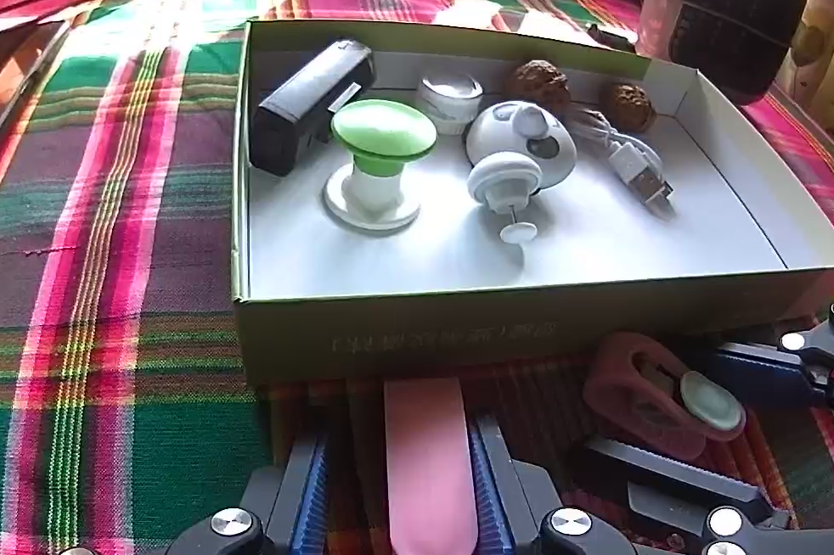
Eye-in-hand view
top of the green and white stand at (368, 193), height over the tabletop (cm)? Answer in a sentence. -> Its top is 3.4 cm up.
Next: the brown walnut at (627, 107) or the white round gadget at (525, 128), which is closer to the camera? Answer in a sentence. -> The closer one is the white round gadget.
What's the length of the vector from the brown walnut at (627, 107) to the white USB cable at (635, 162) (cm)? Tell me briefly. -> Best guess: 3.7 cm.
